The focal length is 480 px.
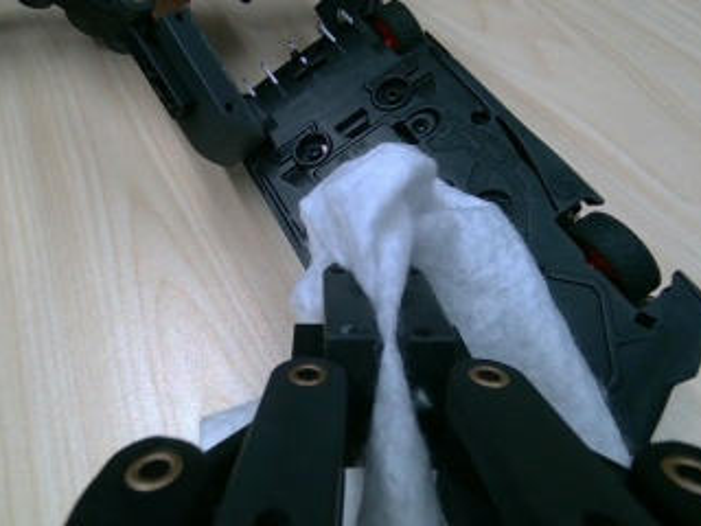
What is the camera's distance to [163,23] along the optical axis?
12.0 cm

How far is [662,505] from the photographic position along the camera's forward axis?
0.170 feet

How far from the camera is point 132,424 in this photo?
0.418 ft

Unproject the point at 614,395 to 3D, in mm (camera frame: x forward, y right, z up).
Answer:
(85, 46, -23)

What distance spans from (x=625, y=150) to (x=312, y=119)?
113mm

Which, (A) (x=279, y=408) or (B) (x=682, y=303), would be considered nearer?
(A) (x=279, y=408)

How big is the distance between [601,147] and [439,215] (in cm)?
11.2

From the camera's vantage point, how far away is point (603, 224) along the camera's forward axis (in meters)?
0.09

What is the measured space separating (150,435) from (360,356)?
8.2 cm

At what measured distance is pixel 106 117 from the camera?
0.20 m

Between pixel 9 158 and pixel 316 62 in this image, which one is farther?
pixel 9 158

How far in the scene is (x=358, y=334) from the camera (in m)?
0.08

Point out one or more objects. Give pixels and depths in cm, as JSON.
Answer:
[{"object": "crumpled white wipe", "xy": [450, 239], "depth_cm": 9.3}]

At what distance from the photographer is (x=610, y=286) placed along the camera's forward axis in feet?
0.30

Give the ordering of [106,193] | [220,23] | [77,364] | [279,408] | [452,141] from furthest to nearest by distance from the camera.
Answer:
[220,23], [106,193], [77,364], [452,141], [279,408]

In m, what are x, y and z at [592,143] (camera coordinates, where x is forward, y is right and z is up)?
(0.175, 0.086, 0.043)

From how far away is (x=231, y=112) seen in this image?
0.421 ft
